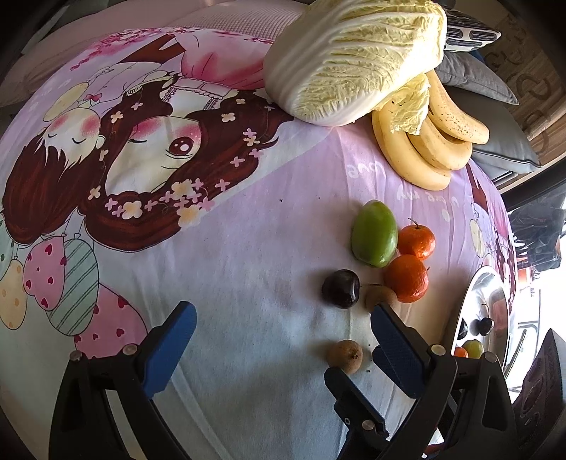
**Estimate the distance that separates the brown longan near <345, 356> and the green fruit near <374, 234>.
1. 16 cm
2. 9 cm
3. 5 cm**
2. 9 cm

**Estimate the distance that separates pixel <196, 242> and the dark cherry near <341, 288>.
1. 22 cm
2. 102 cm
3. 10 cm
4. 47 cm**
3. 10 cm

**Estimate the distance that separates pixel <401, 372> and pixel <401, 74>.
1. 18 cm
2. 9 cm
3. 34 cm**
1. 18 cm

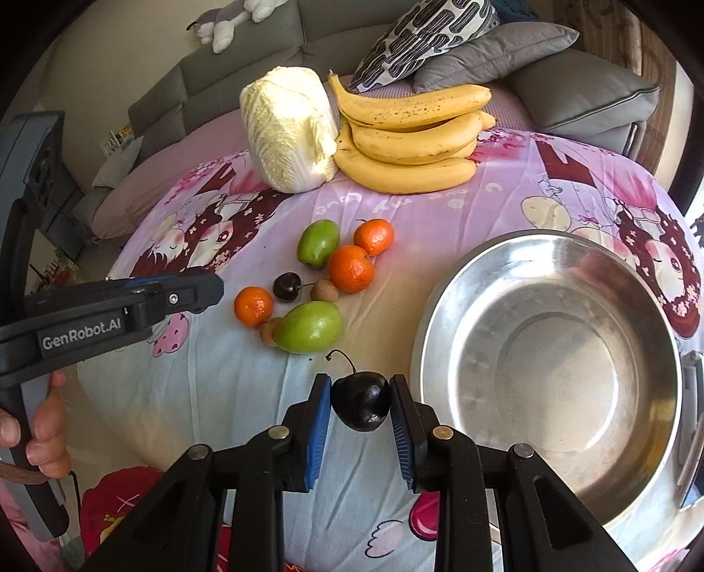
**Estimate the distance that separates pixel <330, 467> and the larger near <309, 327>.
1. 7 cm
2. 16 cm
3. 10 cm**
3. 10 cm

**Estimate the distance that separates the napa cabbage near <290, 132> and the steel bowl near <440, 317>.
1. 73 cm
2. 23 cm
3. 41 cm**
2. 23 cm

**Estimate the distance that separates pixel <335, 282> and pixel <390, 100>.
1. 3 cm
2. 21 cm
3. 6 cm
4. 11 cm**
2. 21 cm

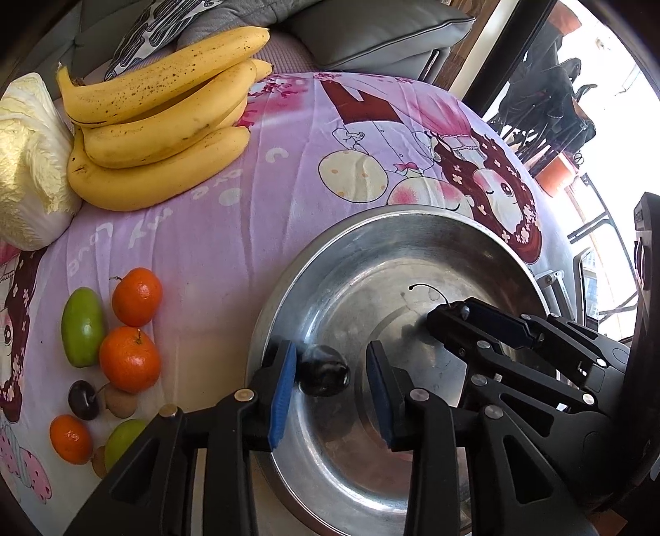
**Estimate the distance that separates the dark cherry near <324, 371> and the steel bowl near <371, 219>.
1. 33 cm
2. 9 cm
3. 5 cm
4. 18 cm**
2. 9 cm

**Estimate the distance that separates pixel <374, 305> and pixel <314, 182>.
1. 10 cm
2. 7 cm**
1. 10 cm

**Estimate the distance that separates pixel <393, 411> and pixel <141, 120>.
1. 15 cm
2. 23 cm
3. 10 cm
4. 7 cm**
2. 23 cm

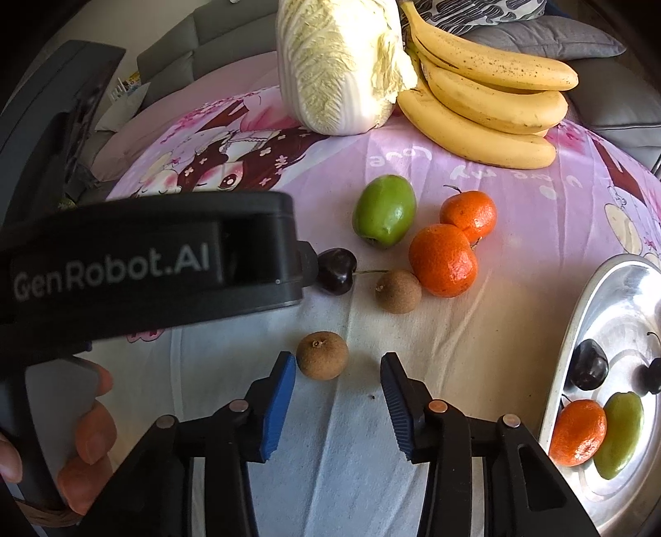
**Estimate the distance that separates the small round brown longan near <323, 355> and pixel <369, 343>.
1. 3 cm
2. 4 cm**
1. 3 cm

**Estimate the distance that separates pixel <274, 164> and pixel <267, 77>.
1. 45 cm
2. 28 cm**
1. 45 cm

**Estimate the distance that separates pixel <340, 272> and pixel <258, 485>.
1. 13 cm
2. 26 cm
3. 52 cm**
1. 13 cm

